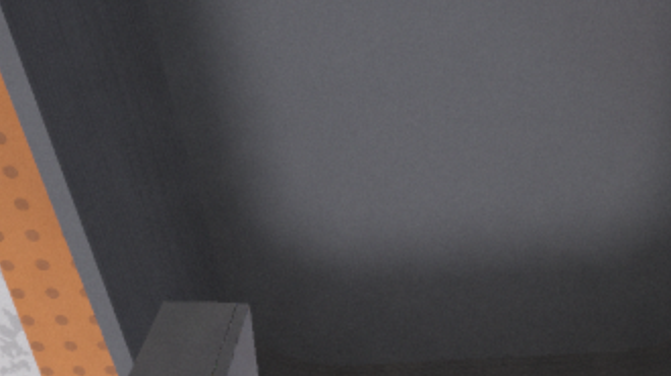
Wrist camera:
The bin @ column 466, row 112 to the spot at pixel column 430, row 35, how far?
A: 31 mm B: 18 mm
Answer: A
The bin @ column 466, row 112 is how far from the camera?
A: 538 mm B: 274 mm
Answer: B
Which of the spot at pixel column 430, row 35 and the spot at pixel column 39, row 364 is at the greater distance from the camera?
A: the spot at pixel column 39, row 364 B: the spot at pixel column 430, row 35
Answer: A
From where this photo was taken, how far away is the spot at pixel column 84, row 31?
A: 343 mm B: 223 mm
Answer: B
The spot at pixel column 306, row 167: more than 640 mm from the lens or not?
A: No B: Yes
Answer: A
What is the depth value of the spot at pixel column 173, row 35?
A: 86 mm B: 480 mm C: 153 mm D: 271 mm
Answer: D
